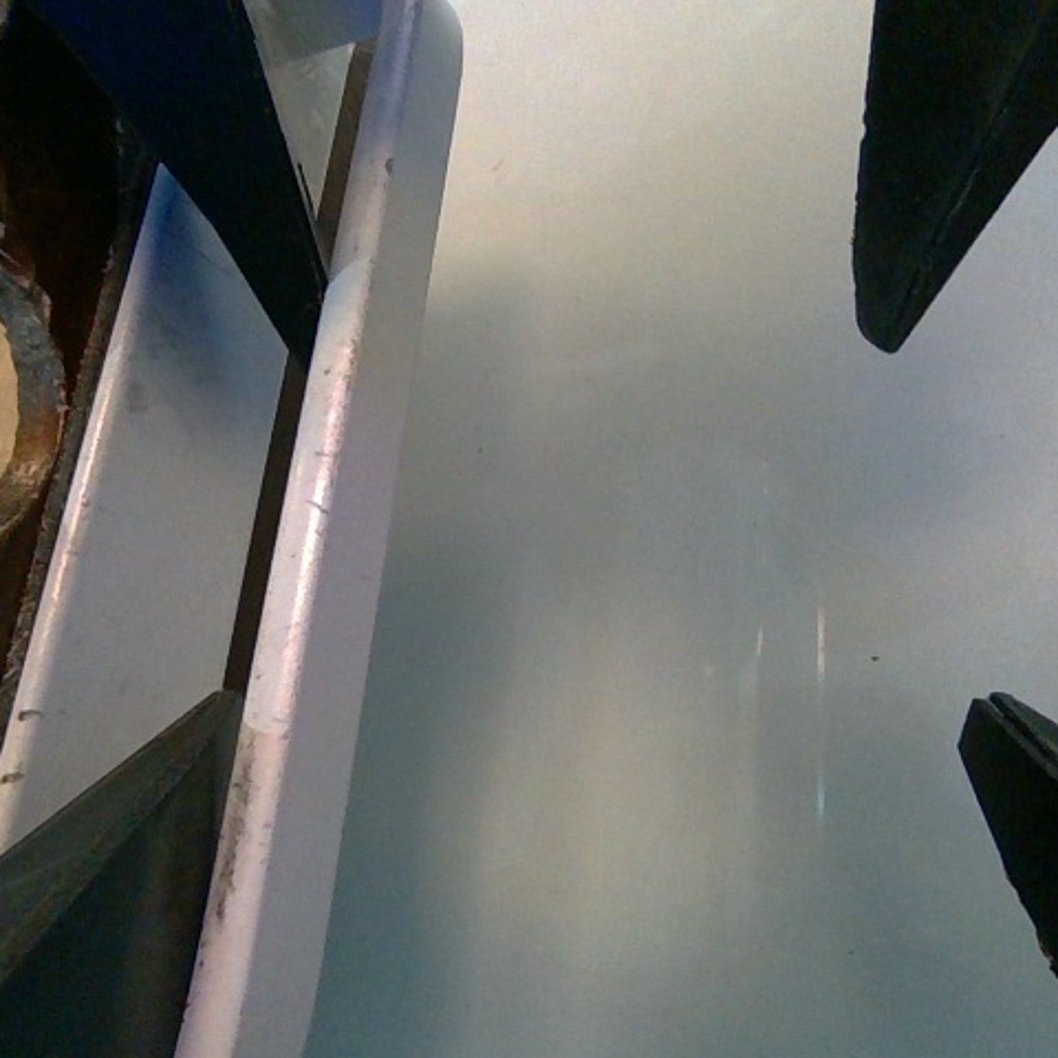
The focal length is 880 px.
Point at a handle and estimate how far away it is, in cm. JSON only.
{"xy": [333, 532], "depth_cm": 9.6}
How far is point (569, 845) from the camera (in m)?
0.247
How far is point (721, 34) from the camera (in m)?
0.307
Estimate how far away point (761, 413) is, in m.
0.260
